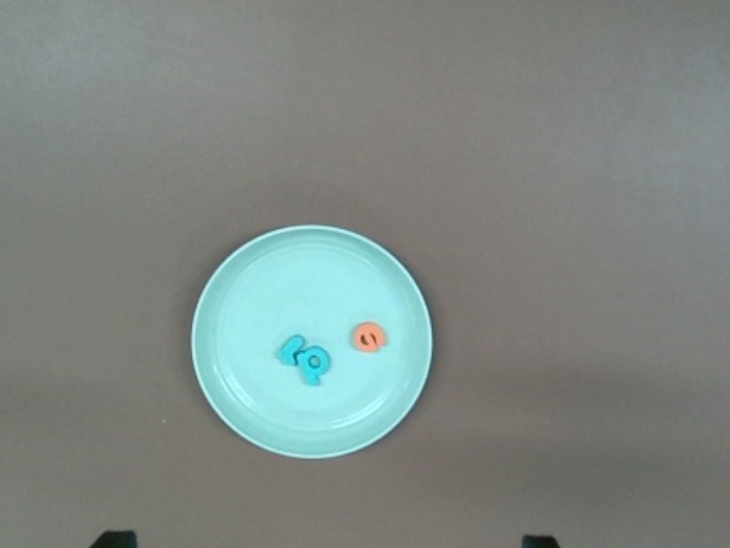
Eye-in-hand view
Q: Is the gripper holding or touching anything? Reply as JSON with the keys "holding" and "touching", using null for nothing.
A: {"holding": null, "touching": null}
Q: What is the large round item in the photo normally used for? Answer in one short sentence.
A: It is a plate, normally used for serving or eating food.
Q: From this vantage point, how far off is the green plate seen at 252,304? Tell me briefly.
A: Somewhere near 55.0 cm.
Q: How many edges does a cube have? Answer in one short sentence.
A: A cube has twelve edges.
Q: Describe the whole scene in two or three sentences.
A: A pale green round plate sits on a plain brownish-grey surface, seen from above. On it are a few small pieces shaped like letters or numbers, blue ones close together and an orange one to their right. Two dark gripper tips show at the bottom edge of the photo.
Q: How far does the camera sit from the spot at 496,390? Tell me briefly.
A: Estimated at 57.0 cm.
